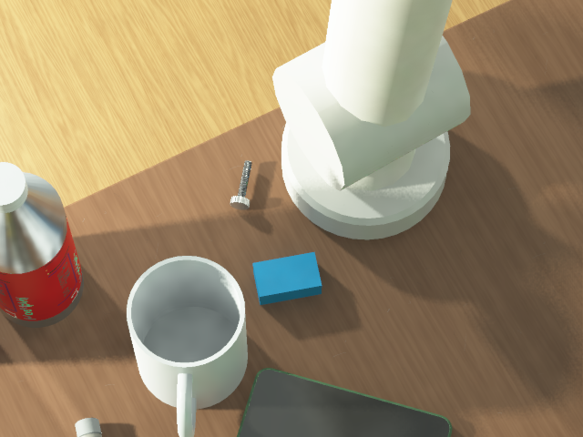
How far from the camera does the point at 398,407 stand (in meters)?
1.261

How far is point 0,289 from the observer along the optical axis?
122.9 cm

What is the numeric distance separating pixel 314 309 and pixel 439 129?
170 millimetres

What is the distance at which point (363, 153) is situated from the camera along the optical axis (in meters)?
1.196

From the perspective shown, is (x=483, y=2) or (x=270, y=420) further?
(x=483, y=2)

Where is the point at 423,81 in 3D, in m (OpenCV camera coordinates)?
(0.085, -0.088, 1.153)

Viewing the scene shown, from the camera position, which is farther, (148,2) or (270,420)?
(148,2)

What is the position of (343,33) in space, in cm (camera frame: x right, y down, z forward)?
(3.2, -11.3, 109.2)

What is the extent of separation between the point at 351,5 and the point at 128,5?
3.510 feet

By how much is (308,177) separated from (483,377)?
192 millimetres

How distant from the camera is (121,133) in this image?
6.644ft

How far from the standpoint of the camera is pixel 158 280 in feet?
4.027

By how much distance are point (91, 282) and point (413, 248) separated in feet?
0.779

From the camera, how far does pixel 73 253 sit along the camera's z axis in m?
1.240

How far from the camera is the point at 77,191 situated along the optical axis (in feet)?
6.552

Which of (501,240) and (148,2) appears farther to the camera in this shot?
(148,2)

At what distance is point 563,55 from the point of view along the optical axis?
138.0 centimetres

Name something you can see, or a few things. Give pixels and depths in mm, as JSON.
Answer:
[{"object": "block", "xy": [287, 278], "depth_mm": 1289}]
